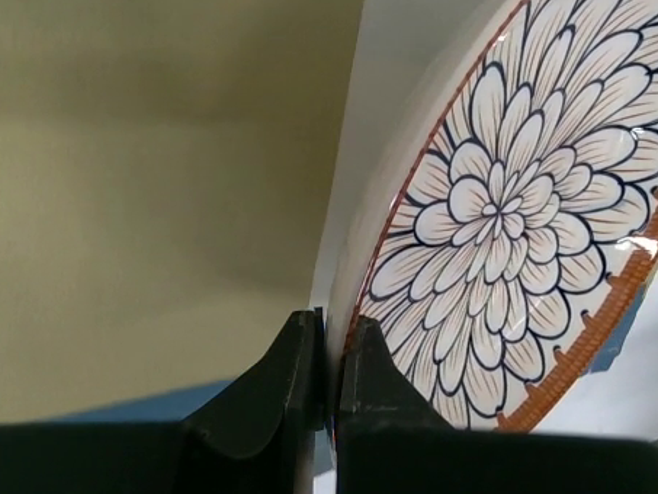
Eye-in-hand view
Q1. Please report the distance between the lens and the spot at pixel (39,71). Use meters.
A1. 0.153m.

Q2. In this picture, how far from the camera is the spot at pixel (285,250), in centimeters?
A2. 22.2cm.

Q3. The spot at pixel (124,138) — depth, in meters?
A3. 0.172m.

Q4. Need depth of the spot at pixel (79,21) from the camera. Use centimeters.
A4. 15.2cm.

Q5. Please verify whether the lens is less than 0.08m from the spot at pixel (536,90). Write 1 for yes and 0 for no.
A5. 0

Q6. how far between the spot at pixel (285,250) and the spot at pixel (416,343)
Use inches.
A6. 2.6in.

